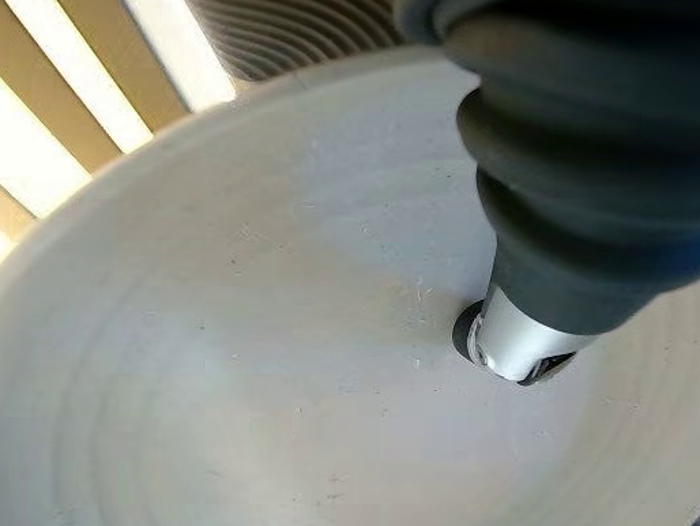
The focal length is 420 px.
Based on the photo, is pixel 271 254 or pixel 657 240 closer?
pixel 657 240

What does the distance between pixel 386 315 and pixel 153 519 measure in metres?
0.094

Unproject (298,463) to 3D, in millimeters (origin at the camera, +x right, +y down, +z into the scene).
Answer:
(-17, 68, 142)

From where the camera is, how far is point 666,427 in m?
0.144

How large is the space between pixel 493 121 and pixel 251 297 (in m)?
0.076

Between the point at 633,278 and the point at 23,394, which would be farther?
the point at 23,394

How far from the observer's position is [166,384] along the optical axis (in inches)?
4.82

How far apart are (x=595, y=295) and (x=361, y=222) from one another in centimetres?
5.6

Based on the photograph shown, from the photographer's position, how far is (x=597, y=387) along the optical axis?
0.145 metres

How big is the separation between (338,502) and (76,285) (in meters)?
0.108

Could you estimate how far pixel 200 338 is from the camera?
0.120 meters

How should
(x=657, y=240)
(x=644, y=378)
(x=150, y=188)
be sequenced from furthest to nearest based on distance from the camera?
(x=644, y=378), (x=150, y=188), (x=657, y=240)

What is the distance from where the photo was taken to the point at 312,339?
118 mm

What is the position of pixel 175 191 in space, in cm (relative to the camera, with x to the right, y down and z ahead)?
(-3.8, -1.5, 9.9)

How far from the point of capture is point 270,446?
0.136 metres

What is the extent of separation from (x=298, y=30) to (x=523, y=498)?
7.28 inches

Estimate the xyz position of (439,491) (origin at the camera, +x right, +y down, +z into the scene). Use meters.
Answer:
(0.035, 0.089, 0.159)

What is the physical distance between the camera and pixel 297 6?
7.9 cm

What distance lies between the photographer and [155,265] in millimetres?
111

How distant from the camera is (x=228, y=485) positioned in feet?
0.451

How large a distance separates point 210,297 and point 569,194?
0.089 metres

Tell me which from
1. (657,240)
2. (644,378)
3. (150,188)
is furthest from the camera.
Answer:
(644,378)

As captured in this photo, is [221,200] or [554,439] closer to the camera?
[221,200]
